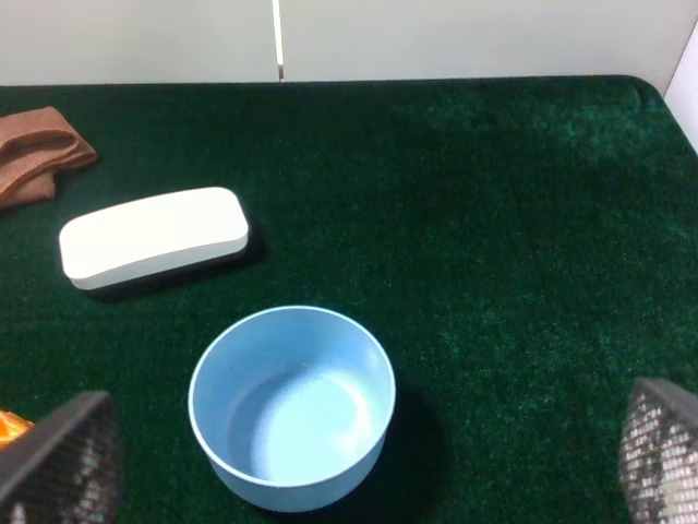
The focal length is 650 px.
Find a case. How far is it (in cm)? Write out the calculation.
Location: (154, 236)
Edge pixels: (61, 259), (245, 215)
Apparent size = √((245 - 61)² + (259 - 215)²) = 189 px
Actual size ≈ 13.4 cm
Depth = focal length · actual size / apparent size = 650 · 13.4 / 189 = 46.1 cm
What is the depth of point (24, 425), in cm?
38.0
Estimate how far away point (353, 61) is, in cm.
66.4
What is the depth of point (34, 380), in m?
0.435
